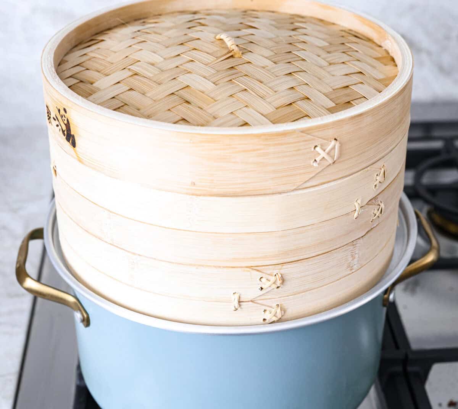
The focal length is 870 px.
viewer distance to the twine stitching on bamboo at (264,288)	57.2 centimetres
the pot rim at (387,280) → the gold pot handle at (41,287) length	26.8 centimetres
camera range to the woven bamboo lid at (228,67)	59.6 centimetres
